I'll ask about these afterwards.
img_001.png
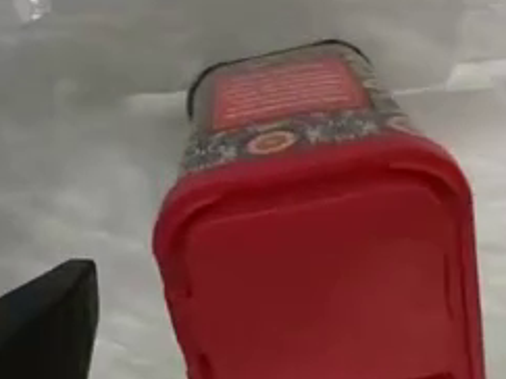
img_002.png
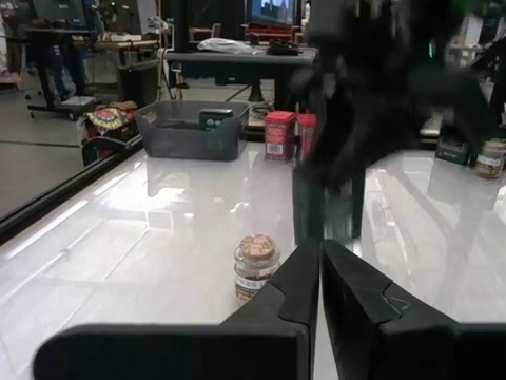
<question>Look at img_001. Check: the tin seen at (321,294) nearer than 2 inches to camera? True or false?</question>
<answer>False.</answer>
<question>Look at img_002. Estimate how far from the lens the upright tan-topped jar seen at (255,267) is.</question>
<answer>11.0 inches.</answer>
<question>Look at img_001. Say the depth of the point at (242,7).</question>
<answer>6.6 inches.</answer>
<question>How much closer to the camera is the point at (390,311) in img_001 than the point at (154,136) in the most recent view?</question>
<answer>20.9 inches.</answer>
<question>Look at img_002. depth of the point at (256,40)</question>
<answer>46.8 inches.</answer>
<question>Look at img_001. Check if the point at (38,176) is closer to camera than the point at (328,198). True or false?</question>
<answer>False.</answer>
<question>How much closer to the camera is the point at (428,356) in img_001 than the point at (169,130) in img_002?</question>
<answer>20.3 inches.</answer>
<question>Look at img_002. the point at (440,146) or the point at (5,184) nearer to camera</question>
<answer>The point at (440,146).</answer>
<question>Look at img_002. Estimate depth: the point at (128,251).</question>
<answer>15.5 inches.</answer>
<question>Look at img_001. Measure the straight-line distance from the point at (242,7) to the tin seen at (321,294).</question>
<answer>3.5 inches.</answer>
